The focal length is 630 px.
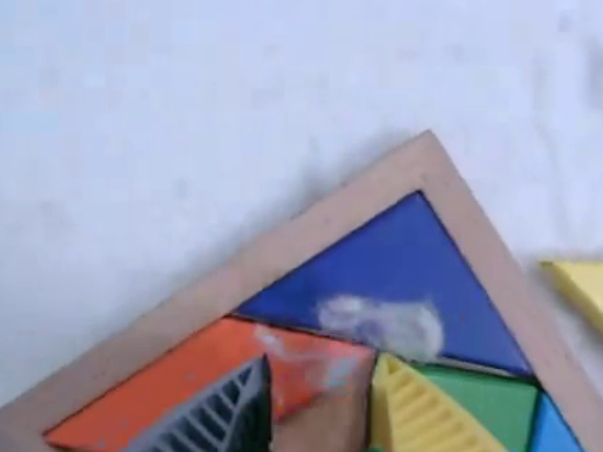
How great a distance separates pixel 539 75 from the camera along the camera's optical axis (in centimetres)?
14.9

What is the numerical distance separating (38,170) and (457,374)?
0.346 ft

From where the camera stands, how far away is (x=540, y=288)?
0.485 ft

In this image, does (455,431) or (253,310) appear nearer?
(455,431)

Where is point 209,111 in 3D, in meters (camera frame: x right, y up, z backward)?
(-0.021, 0.026, -0.149)

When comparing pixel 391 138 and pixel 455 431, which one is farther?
pixel 391 138

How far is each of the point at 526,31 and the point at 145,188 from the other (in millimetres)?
95

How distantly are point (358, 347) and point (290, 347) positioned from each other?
0.01 m

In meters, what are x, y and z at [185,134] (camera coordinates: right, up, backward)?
(-0.027, 0.021, -0.148)

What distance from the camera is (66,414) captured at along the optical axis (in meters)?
0.14

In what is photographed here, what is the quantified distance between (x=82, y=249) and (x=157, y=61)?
47 mm

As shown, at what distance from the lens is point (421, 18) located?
0.15m

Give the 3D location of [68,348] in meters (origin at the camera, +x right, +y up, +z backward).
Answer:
(-0.054, -0.029, -0.147)

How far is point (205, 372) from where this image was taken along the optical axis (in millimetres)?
138

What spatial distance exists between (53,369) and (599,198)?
13.3 cm

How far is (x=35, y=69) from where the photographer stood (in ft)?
0.49

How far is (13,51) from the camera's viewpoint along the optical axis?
0.15 metres

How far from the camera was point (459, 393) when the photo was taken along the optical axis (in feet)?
0.45

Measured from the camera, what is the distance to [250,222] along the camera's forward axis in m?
0.15

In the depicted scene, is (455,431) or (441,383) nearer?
(455,431)

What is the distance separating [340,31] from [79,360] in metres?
0.09
